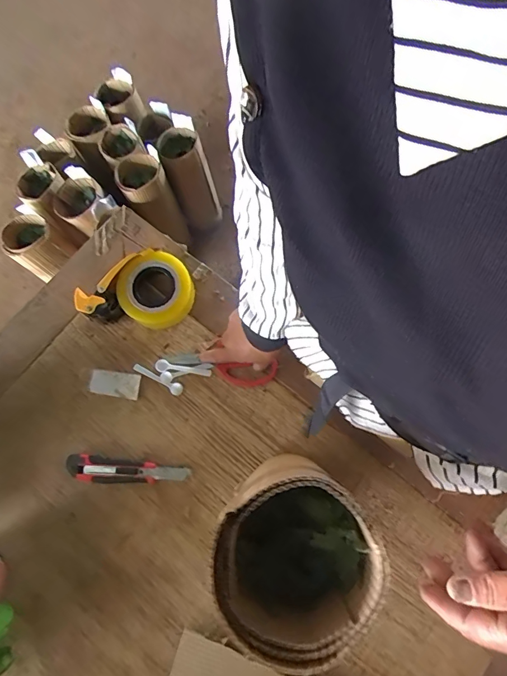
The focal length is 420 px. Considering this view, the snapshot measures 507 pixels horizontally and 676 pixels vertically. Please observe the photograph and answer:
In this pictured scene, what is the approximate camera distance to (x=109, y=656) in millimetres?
604

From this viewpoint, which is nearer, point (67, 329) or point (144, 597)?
point (144, 597)

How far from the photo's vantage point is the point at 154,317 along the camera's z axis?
2.276 feet

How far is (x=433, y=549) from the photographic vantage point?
2.081 feet

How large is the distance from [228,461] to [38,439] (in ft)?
0.97

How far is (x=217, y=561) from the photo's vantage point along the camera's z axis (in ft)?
1.07

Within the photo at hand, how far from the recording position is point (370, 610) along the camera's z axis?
1.043ft

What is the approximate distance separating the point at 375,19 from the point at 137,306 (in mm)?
581

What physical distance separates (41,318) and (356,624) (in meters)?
0.66

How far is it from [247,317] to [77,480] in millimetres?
380

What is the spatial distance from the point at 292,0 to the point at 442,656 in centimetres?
77.6

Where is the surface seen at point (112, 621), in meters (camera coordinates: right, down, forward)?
(-0.206, 0.416, 0.616)

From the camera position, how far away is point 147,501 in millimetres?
637

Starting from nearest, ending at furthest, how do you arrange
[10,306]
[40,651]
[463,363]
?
[463,363]
[40,651]
[10,306]

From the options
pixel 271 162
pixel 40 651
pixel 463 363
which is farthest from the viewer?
pixel 40 651

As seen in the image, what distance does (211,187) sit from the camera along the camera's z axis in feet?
4.52

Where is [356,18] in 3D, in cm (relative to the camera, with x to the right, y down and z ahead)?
(4.0, -12.3, 16.2)

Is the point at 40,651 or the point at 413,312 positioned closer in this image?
the point at 413,312

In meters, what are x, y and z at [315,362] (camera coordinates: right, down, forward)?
(0.074, 0.029, 0.495)

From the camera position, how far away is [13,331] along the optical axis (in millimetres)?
709

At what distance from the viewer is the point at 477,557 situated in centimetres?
34.7

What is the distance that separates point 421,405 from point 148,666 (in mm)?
596

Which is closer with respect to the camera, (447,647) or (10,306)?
(447,647)
